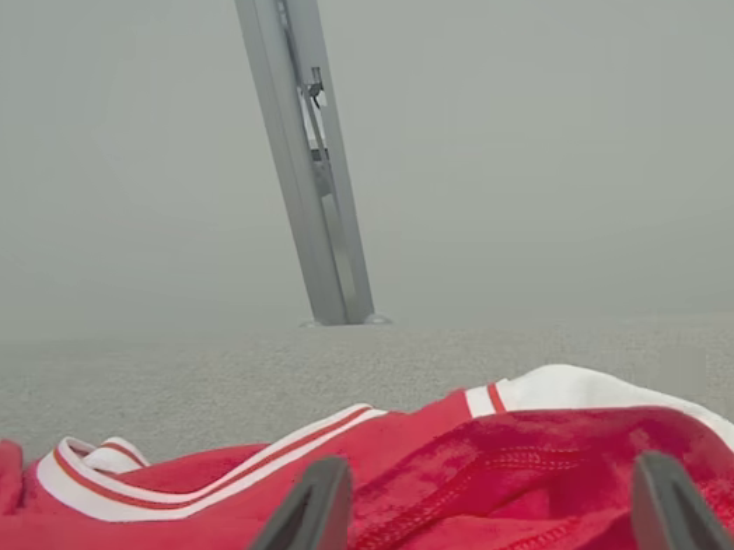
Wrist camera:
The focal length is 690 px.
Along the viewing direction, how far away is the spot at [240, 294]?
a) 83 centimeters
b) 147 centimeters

a

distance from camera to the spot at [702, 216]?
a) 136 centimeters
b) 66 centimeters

b

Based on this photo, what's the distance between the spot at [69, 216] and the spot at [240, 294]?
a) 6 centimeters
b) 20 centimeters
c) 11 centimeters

b

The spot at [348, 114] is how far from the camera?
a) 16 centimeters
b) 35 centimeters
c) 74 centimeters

c

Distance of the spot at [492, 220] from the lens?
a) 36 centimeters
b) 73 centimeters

b

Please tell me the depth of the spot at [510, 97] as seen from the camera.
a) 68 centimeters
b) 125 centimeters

a

